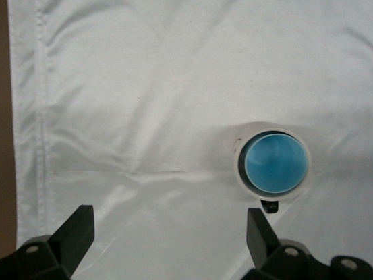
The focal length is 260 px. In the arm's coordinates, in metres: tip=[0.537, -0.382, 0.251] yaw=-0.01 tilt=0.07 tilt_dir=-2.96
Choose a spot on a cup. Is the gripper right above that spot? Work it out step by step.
Cup: pixel (276, 163)
Going straight down, the gripper lands at: (192, 144)
Error right in the image ~ 0.108 m
Error up in the image ~ -0.007 m
Image right, in the arm's axes = (cos(yaw), sin(yaw)) = (cos(-0.01), sin(-0.01)) = (1.000, -0.010)
Image up, in the arm's axes = (-sin(yaw), cos(yaw)) = (0.010, 1.000)
Move = error right * image right + error up * image up = 0.108 * (1.000, -0.010) + (-0.007) * (0.010, 1.000) = (0.108, -0.008) m
Goal = tip + move = (0.537, -0.382) + (0.108, -0.008) = (0.645, -0.390) m
Distance to move = sqrt(0.108**2 + (-0.008)**2) = 0.108 m
Lined up (within 0.02 m)? 0.108 >= 0.02, so no
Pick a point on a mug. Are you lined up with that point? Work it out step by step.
Mug: pixel (271, 130)
Going straight down, the gripper lands at: (192, 144)
Error right in the image ~ 0.102 m
Error up in the image ~ 0.033 m
Image right, in the arm's axes = (cos(yaw), sin(yaw)) = (cos(-0.01), sin(-0.01)) = (1.000, -0.010)
Image up, in the arm's axes = (-sin(yaw), cos(yaw)) = (0.010, 1.000)
Move = error right * image right + error up * image up = 0.102 * (1.000, -0.010) + 0.033 * (0.010, 1.000) = (0.102, 0.032) m
Goal = tip + move = (0.537, -0.382) + (0.102, 0.032) = (0.639, -0.350) m
Distance to move = sqrt(0.102**2 + 0.032**2) = 0.107 m
Lined up (within 0.02 m)? 0.107 >= 0.02, so no
